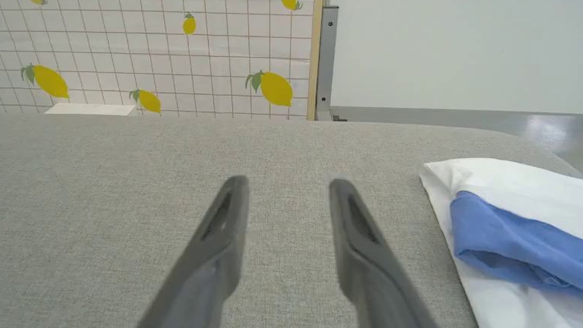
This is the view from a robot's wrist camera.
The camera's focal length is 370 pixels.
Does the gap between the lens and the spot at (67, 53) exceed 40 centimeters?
yep
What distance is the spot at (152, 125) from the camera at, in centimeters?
42.0 centimeters
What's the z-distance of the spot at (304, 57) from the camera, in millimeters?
904 millimeters
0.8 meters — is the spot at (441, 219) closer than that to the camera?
yep
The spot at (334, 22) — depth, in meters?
0.999 meters
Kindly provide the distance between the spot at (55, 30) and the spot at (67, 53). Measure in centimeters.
5.9 centimeters
